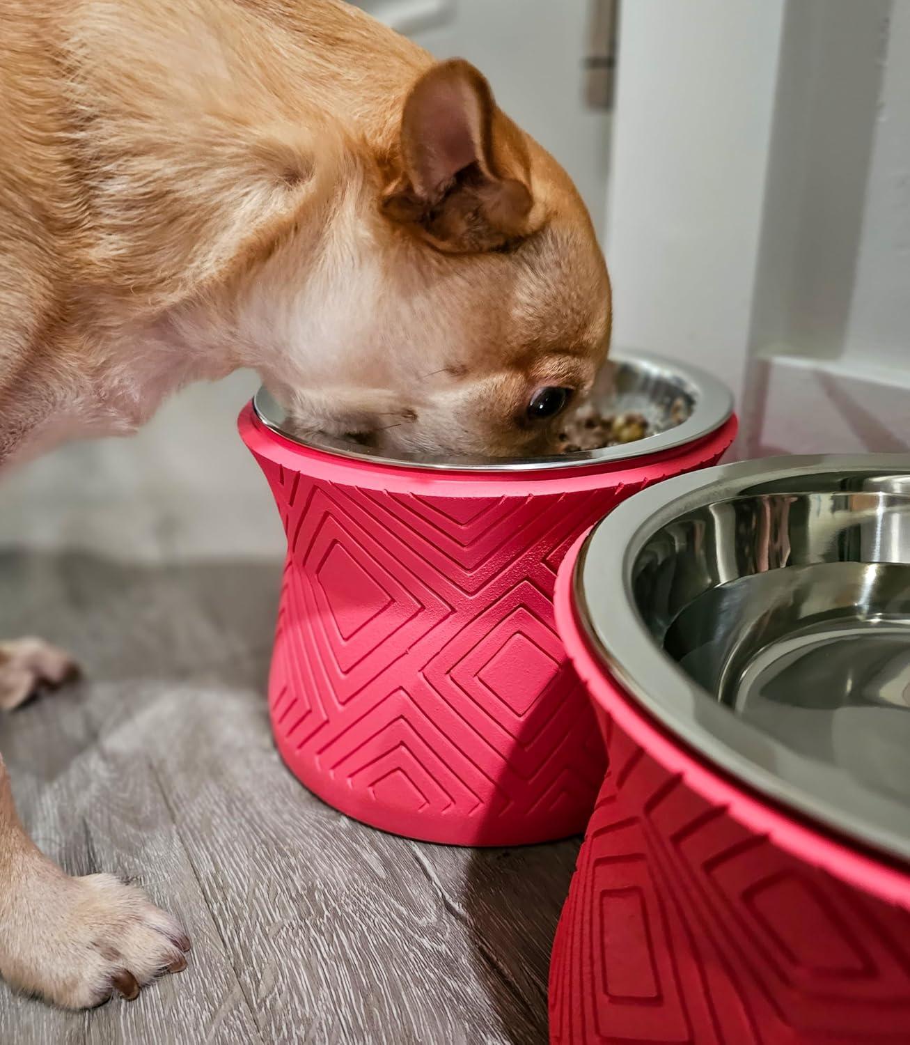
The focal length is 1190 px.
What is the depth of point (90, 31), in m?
0.349
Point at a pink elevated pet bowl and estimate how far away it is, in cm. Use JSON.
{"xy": [452, 616], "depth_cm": 36.6}
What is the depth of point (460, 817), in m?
0.383
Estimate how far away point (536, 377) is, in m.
0.385
